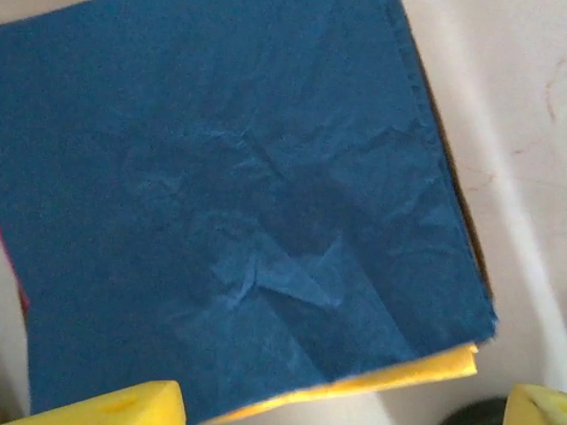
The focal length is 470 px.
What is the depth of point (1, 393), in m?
0.283
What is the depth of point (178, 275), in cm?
20.3
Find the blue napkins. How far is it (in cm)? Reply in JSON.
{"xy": [234, 189], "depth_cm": 20.6}
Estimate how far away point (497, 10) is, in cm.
27.1
